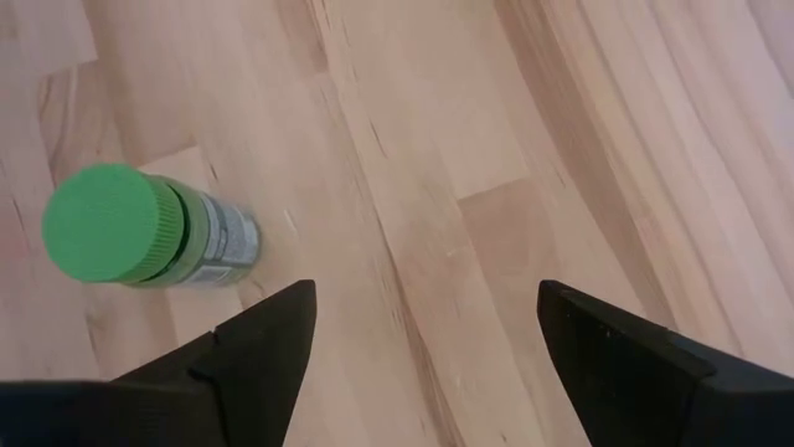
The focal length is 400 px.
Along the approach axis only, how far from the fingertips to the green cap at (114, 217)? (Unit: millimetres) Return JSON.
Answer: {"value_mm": 36}
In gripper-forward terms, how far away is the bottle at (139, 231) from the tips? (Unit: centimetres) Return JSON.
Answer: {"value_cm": 3.5}
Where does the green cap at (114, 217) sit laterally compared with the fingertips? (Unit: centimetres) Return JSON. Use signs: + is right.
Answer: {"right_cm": -10.8}
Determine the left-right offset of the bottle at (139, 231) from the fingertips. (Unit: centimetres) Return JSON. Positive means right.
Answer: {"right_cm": -10.0}
